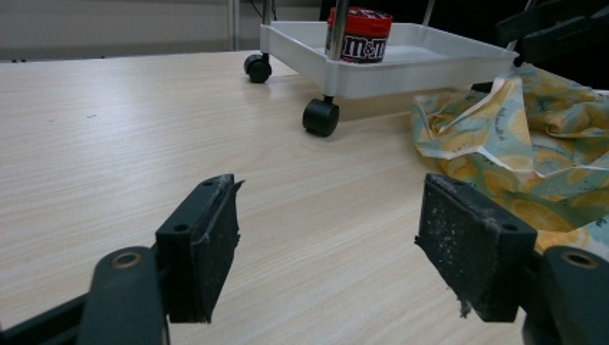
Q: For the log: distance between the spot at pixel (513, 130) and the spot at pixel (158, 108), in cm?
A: approximately 35.0 cm
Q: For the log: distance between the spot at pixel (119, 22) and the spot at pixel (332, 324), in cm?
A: approximately 163.5 cm
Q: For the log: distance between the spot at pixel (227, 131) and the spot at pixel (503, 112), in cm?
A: approximately 25.6 cm
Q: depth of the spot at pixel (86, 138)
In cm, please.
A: approximately 28.2 cm
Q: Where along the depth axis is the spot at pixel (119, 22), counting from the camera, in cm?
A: approximately 136.1 cm
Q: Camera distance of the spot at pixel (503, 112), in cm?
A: approximately 26.2 cm
